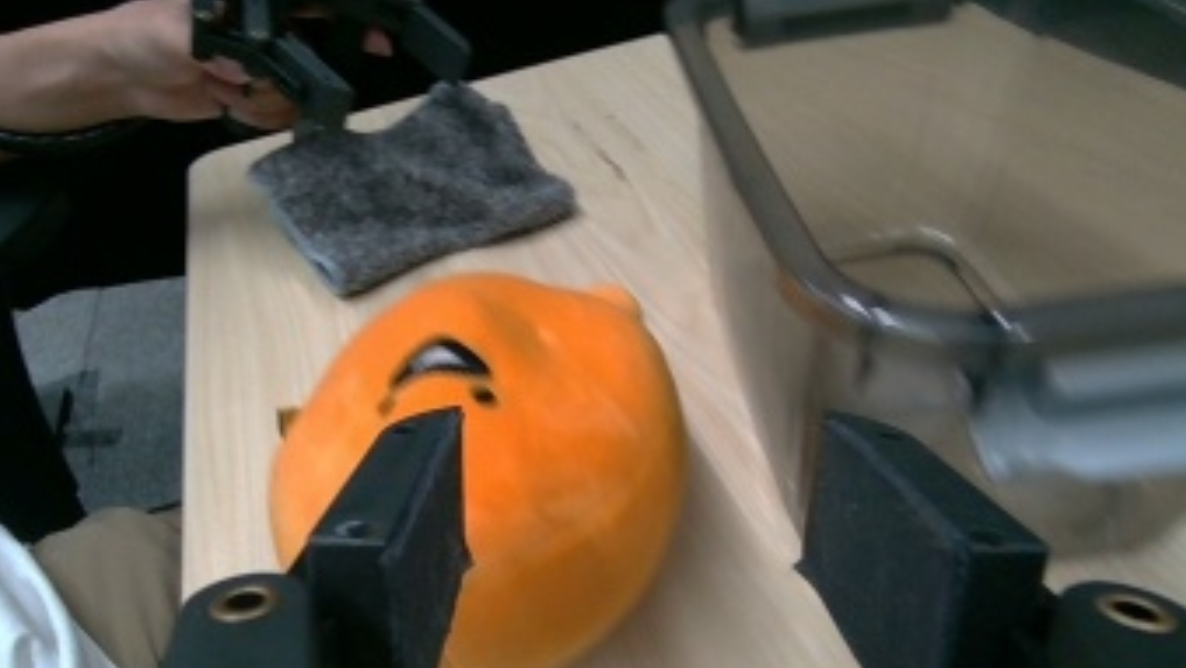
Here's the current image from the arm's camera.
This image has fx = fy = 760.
the grey fuzzy cloth at x=390, y=197 ↔ the round orange plush toy at x=505, y=347 distance - 25cm
camera proximity the grey fuzzy cloth at x=390, y=197 vs the round orange plush toy at x=505, y=347 - the round orange plush toy
width of the grey fuzzy cloth at x=390, y=197 in scene - 14cm
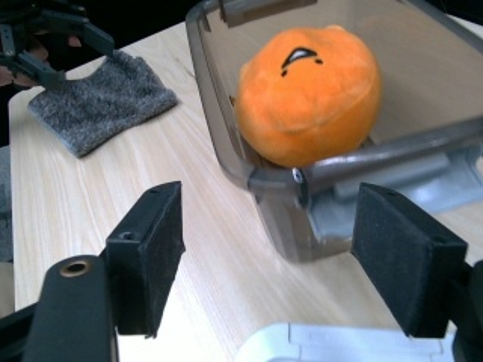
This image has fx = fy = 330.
the grey fuzzy cloth at x=100, y=104 ↔ the round orange plush toy at x=308, y=94 distance - 28cm
camera proximity the round orange plush toy at x=308, y=94 vs the grey fuzzy cloth at x=100, y=104 - the round orange plush toy
